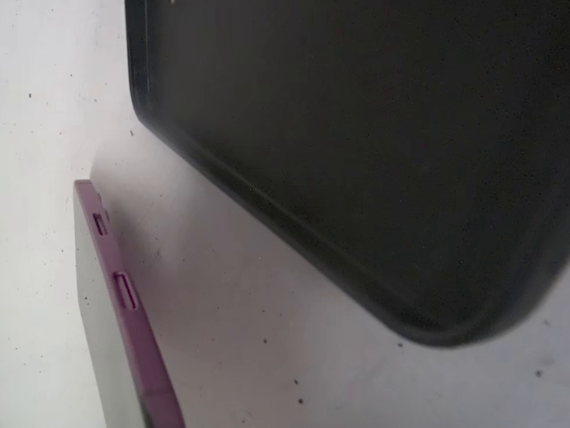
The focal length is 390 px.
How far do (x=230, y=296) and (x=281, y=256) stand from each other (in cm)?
2.7

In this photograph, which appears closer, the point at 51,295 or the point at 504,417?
the point at 504,417

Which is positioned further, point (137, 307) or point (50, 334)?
point (50, 334)

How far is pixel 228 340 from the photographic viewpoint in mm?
149

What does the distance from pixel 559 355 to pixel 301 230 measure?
0.209 ft

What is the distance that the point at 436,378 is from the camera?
0.385 feet

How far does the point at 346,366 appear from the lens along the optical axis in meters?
0.13

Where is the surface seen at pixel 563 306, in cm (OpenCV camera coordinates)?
(5.8, 2.0, 10.5)

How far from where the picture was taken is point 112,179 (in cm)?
18.1

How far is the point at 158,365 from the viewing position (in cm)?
8.3

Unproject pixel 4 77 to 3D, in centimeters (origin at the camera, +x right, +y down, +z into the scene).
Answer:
(-18.4, -8.8, 23.2)

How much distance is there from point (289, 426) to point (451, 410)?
2.01 inches

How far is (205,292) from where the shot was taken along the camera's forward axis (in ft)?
0.51

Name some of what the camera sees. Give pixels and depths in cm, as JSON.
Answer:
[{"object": "purple phone", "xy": [143, 340], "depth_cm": 8.8}]

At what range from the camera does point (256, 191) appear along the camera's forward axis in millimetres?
135

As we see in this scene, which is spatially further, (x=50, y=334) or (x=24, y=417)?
(x=24, y=417)

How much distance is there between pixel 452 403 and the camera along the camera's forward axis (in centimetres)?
11.6

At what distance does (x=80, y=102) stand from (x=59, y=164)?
0.123 feet
